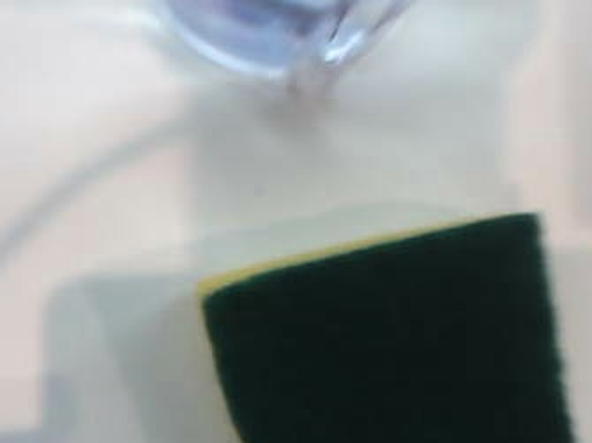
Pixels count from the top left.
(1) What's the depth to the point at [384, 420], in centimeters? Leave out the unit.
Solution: 15.7
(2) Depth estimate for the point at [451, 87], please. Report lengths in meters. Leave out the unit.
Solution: 0.176
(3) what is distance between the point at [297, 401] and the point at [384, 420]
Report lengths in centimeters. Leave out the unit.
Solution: 1.8
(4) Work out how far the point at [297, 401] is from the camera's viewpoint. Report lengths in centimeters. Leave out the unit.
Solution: 15.6
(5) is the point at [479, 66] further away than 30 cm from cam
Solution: no
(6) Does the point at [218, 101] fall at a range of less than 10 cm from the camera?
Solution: no
